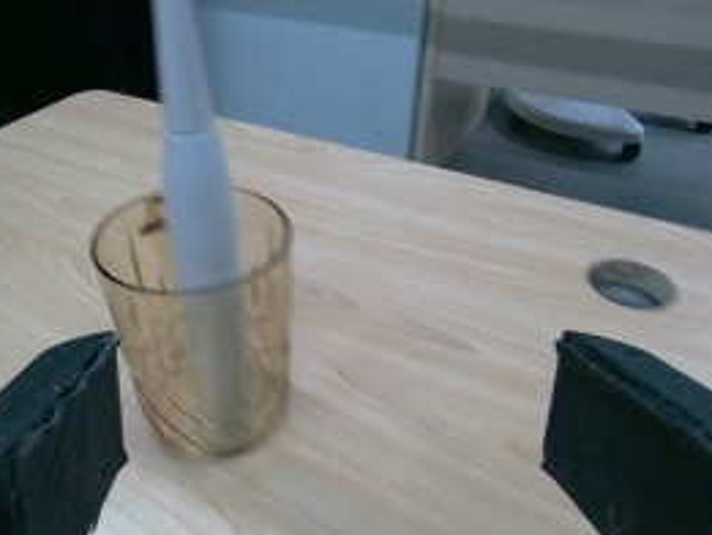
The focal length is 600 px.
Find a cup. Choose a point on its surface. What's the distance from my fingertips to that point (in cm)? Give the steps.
Where the fingertips would meet: at (329, 361), depth ≈ 11.2 cm
Cup: at (214, 410), depth ≈ 25.1 cm
Ahead = object depth − fingertip depth = 25.1 − 11.2 = 13.9 cm
Right of the fingertips ≈ -3.8 cm
Down from the fingertips ≈ 2.9 cm
Total distance = √(ahead² + right² + down²) = √(13.9² + (-3.8)² + 2.9²) = 14.7 cm
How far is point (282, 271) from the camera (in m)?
0.22
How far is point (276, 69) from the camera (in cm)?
150.4
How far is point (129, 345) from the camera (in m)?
0.23
